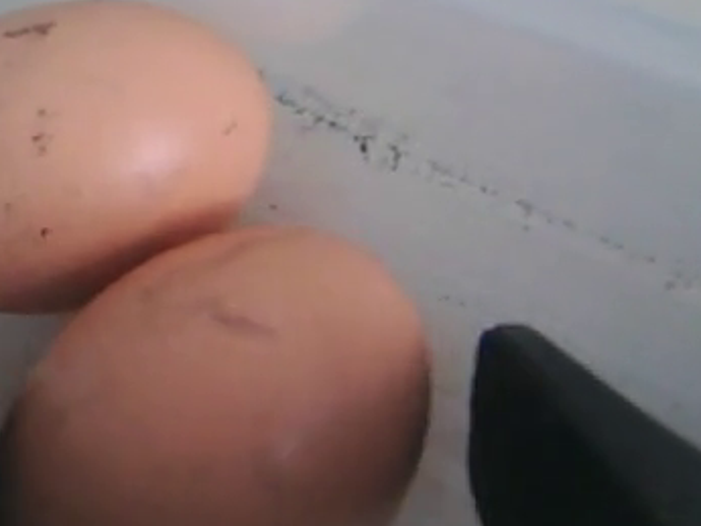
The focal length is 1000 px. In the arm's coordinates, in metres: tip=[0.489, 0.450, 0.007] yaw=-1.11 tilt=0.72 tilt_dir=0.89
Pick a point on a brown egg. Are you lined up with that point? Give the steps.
Brown egg: at (210, 447)
Going straight down, the gripper lands at: (227, 411)
Offset right in the image: about 0.006 m
Offset up in the image: about -0.004 m
Image right, in the arm's axes = (cos(yaw), sin(yaw)) = (cos(-1.11), sin(-1.11)) = (0.445, -0.896)
Image up, in the arm's axes = (-sin(yaw), cos(yaw)) = (0.896, 0.445)
Move = offset right * image right + offset up * image up = 0.006 * (0.445, -0.896) + (-0.004) * (0.896, 0.445) = (-0.001, -0.007) m
Goal = tip + move = (0.489, 0.450) + (-0.001, -0.007) = (0.488, 0.443) m
Length of the move = sqrt((-0.001)^2 + (-0.007)^2) = 0.007 m
Lined up (within 0.02 m)? 0.007 < 0.02, so yes
